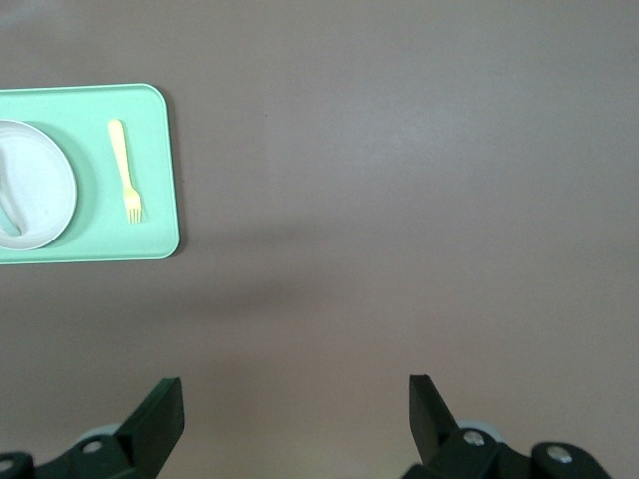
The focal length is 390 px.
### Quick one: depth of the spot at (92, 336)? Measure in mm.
644

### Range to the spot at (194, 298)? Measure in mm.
629

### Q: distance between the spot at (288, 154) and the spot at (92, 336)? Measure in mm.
449

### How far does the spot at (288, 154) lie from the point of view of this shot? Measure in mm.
587

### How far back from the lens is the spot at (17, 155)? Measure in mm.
589

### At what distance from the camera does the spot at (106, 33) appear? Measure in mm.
564

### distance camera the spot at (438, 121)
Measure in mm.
573

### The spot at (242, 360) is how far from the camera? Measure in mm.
644

